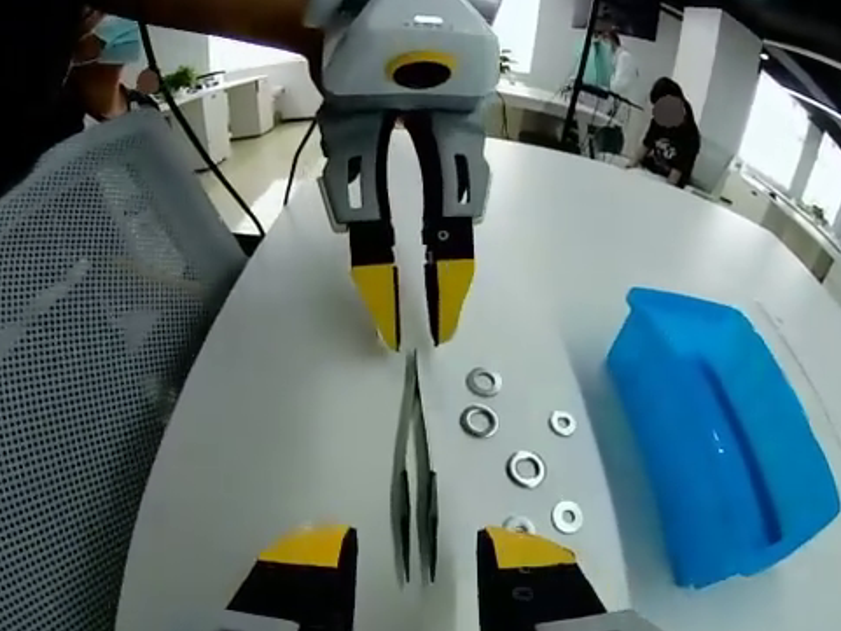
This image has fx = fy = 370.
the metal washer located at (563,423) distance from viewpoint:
18.6cm
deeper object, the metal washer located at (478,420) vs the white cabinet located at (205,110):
The white cabinet
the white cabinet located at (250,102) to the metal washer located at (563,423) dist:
418.0cm
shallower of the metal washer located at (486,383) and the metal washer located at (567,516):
The metal washer located at (567,516)
